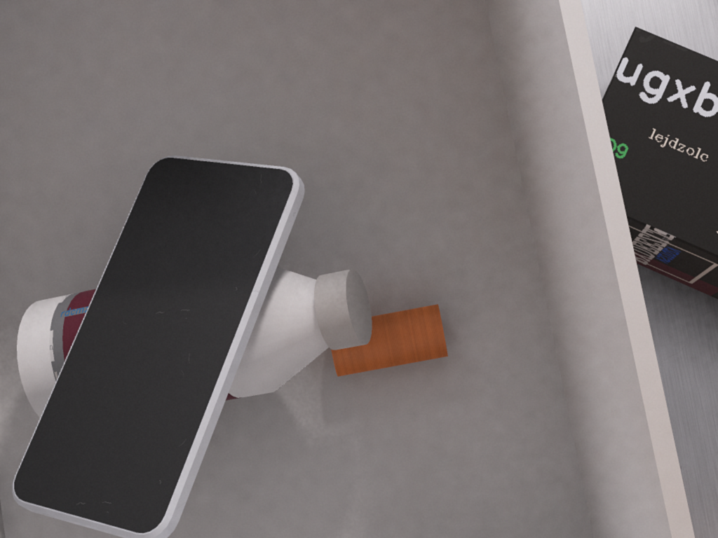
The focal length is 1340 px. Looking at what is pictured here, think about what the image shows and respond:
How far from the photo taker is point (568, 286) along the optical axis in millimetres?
484

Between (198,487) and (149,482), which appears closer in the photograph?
(149,482)

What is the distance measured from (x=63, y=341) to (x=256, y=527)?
0.118 m

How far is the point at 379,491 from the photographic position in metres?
0.574

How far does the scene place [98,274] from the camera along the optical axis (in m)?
0.595

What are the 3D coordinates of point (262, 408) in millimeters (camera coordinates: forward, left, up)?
(582, 42, -61)

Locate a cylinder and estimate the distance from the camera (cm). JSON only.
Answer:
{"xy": [395, 342], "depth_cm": 56.0}

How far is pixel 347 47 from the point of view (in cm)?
60.2

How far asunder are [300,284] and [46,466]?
0.118 meters

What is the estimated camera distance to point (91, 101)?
0.606 metres

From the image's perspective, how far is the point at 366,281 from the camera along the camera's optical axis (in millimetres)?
587

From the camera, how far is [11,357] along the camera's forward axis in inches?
23.31

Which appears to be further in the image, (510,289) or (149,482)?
(510,289)

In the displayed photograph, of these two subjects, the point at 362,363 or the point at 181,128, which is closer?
the point at 362,363

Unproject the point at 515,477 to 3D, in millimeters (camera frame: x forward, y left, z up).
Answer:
(571, -67, -89)

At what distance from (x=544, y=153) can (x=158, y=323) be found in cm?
15.8

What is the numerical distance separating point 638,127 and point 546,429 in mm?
139

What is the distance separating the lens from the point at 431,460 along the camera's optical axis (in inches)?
22.60
